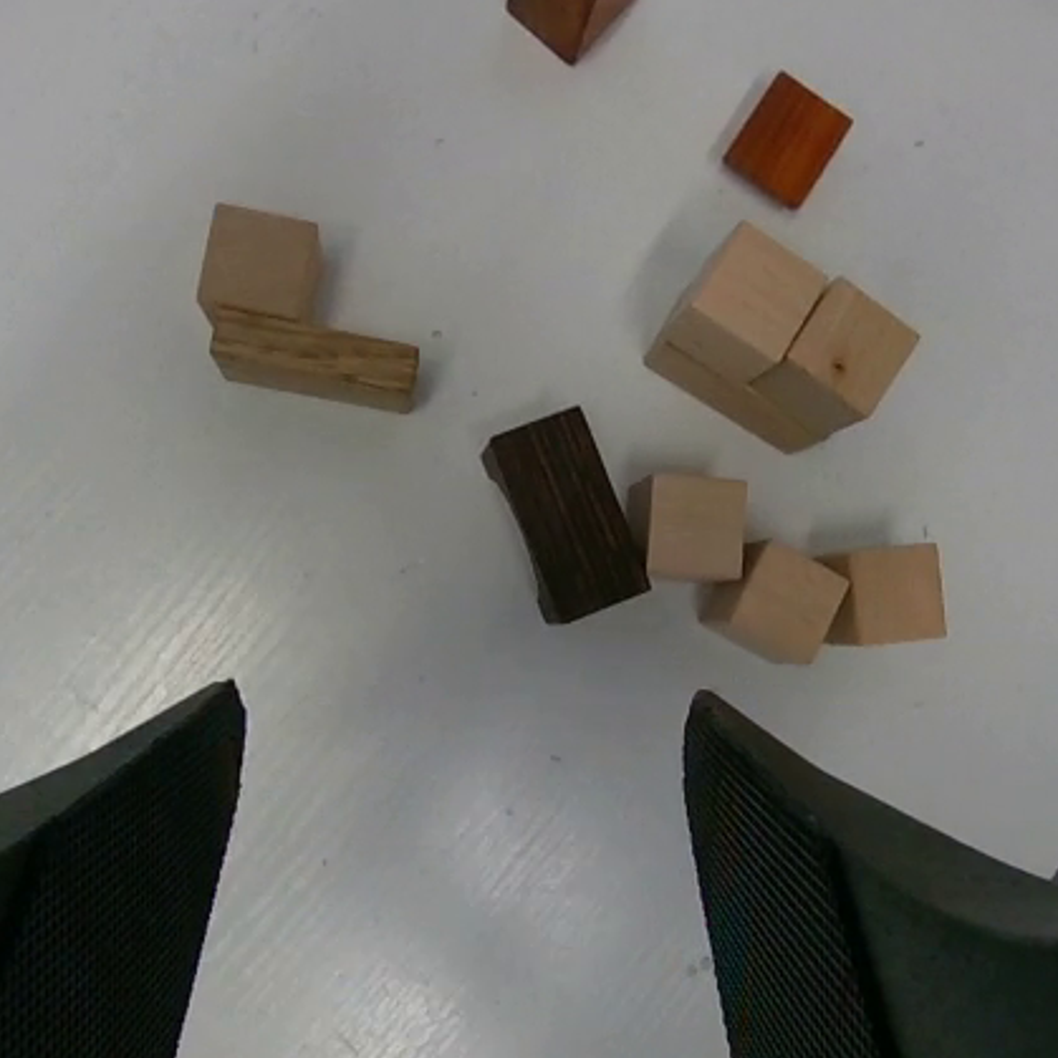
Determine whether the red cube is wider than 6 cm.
no

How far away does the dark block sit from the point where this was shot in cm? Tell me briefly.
Close to 29.4 cm.

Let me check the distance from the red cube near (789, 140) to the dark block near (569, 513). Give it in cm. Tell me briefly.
Best guess: 14.6 cm.

